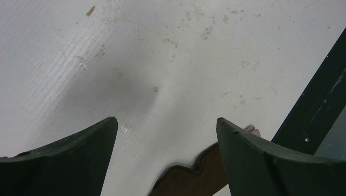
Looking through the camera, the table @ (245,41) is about 25.7 cm away.
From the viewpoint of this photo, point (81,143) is 9.2 cm away.
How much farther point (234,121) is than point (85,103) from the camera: 8.3 cm.
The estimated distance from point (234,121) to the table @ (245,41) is 12.4 cm.
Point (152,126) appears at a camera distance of 23.4 cm.
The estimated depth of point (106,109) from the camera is 20.8 cm.
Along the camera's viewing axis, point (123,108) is 21.5 cm out.
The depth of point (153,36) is 21.0 cm.
